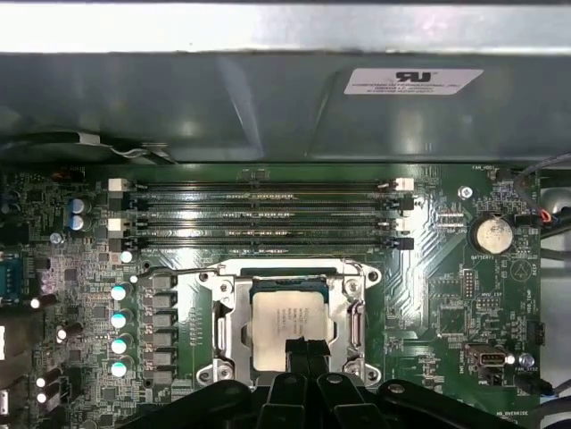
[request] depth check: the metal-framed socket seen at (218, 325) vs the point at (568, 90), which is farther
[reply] The metal-framed socket seen at (218, 325)
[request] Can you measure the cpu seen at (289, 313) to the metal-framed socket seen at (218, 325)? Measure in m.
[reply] ~0.04 meters
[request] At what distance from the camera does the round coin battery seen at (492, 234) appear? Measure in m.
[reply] ~0.19 meters
